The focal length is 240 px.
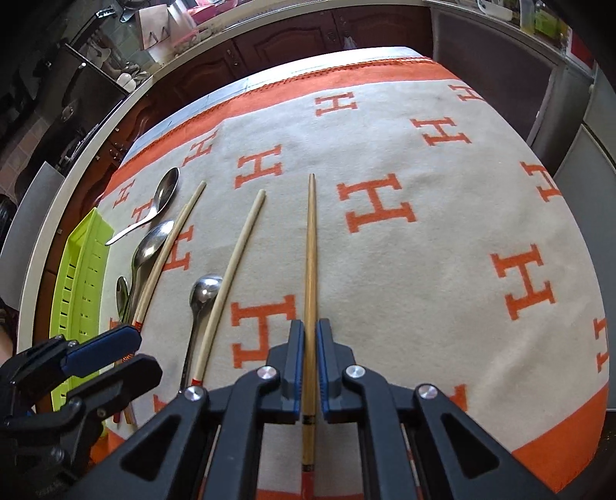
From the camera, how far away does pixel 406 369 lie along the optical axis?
0.11 m

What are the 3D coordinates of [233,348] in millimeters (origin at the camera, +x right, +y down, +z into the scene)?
(-49, 54, 140)

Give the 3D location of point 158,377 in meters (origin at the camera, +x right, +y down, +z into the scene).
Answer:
(-0.073, 0.055, 0.087)

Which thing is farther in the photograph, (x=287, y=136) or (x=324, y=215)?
(x=287, y=136)

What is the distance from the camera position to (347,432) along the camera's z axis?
0.10 m

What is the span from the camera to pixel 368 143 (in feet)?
0.58

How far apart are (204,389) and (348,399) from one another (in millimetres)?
50

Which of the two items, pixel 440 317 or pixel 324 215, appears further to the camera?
pixel 324 215

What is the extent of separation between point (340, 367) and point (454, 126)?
0.746ft

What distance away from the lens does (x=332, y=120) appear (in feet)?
0.67

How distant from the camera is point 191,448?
0.146 ft

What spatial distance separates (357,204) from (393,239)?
0.04m

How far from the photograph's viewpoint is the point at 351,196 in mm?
161

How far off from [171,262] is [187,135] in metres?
0.23

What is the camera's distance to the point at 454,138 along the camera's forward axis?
159mm

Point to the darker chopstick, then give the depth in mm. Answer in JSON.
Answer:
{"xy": [310, 269], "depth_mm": 143}

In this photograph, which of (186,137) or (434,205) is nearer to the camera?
(434,205)

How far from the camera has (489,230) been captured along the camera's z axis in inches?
4.84
